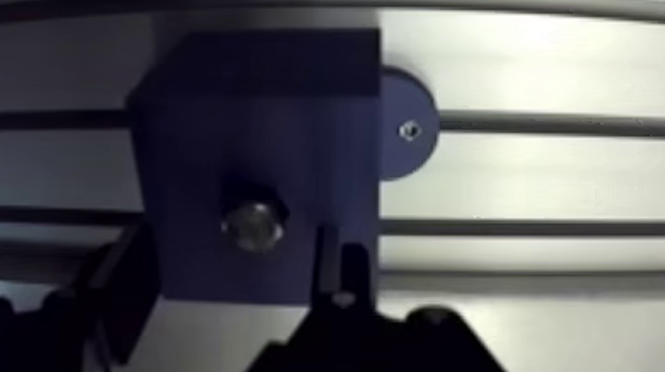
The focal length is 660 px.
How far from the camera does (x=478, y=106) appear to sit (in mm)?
250

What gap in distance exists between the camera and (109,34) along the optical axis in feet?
0.811

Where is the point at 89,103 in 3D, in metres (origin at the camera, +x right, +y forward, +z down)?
(-0.103, 0.262, -0.035)

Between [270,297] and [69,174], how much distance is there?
0.422 ft

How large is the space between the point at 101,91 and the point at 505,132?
0.547 ft

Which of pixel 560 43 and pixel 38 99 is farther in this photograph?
pixel 38 99

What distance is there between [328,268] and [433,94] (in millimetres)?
117

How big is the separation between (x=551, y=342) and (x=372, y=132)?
0.169 meters

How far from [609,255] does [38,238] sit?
10.82 inches

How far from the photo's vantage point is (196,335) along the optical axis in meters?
0.311

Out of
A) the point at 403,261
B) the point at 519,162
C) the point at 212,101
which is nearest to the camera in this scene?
the point at 212,101

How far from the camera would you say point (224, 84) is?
0.632ft

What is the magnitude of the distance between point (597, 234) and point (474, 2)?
0.120 m

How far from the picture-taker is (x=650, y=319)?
0.283 metres

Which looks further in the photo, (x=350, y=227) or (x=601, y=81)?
(x=601, y=81)

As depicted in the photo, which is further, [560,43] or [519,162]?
[519,162]

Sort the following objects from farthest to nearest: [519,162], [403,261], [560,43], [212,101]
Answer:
1. [403,261]
2. [519,162]
3. [560,43]
4. [212,101]

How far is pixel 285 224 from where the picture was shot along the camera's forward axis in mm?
198

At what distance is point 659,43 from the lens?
0.230 m

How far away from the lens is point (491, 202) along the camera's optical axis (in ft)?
0.886

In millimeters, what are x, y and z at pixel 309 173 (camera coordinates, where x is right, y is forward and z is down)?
(-7, 191, -4)

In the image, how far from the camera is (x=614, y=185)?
262 millimetres

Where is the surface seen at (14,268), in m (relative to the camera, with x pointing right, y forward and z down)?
(-0.161, 0.301, 0.042)
